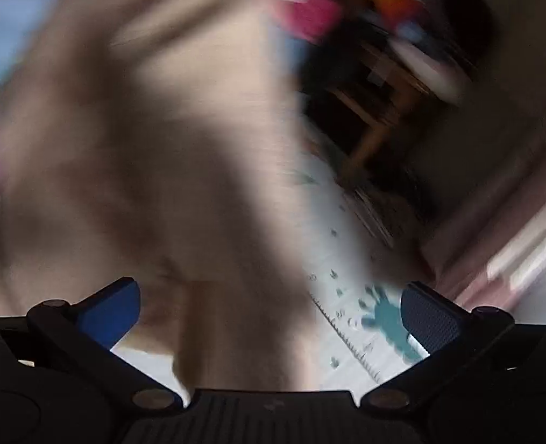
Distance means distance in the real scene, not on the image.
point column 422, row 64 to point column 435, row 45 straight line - 10.8 cm
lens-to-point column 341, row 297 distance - 87.8 cm
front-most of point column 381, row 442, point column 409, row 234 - point column 381, row 442
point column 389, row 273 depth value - 105.6 cm
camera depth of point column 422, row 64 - 107.1 cm
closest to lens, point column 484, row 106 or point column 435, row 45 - point column 435, row 45
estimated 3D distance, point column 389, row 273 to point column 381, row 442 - 105.6 cm
